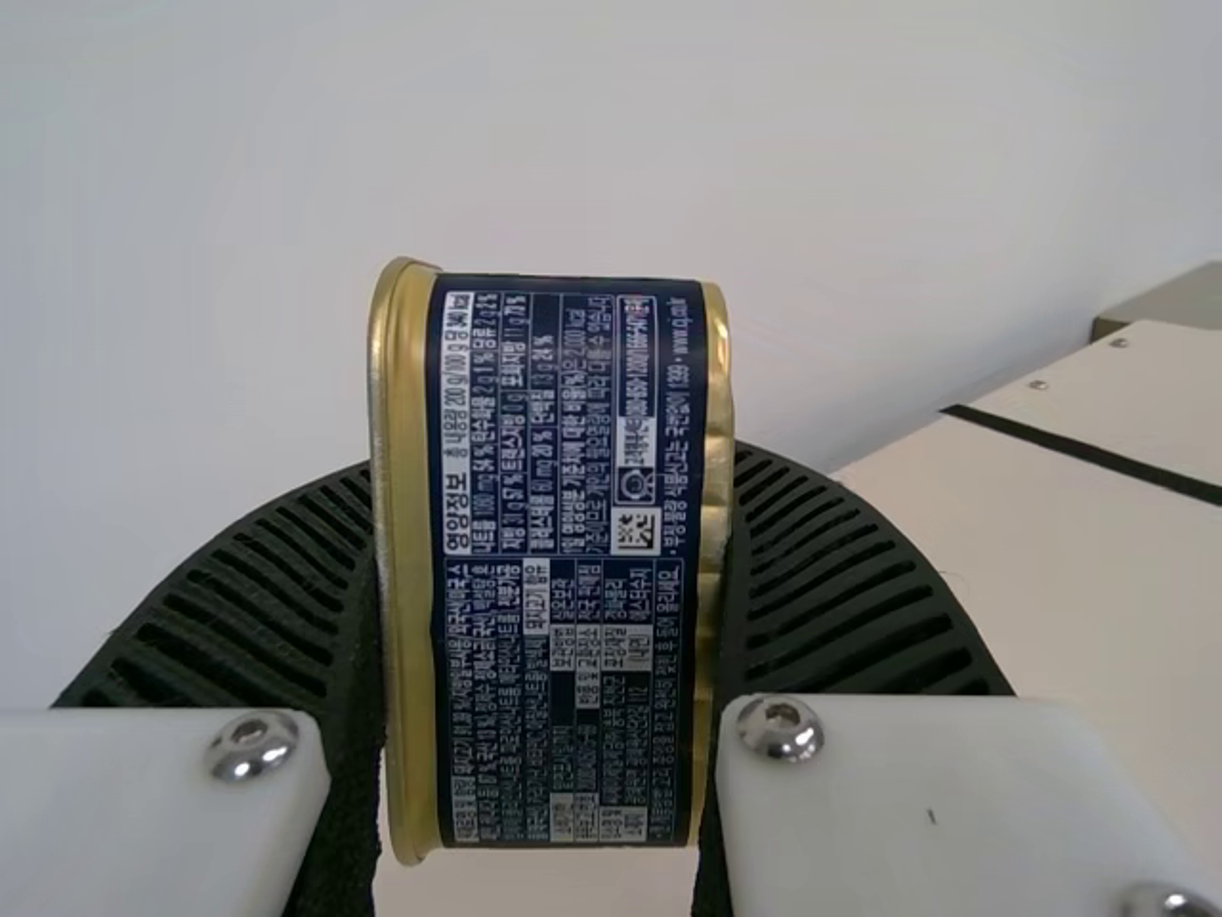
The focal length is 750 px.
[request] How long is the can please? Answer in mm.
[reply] 82 mm
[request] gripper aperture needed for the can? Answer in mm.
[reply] 46 mm
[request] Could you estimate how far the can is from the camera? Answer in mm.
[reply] 97 mm
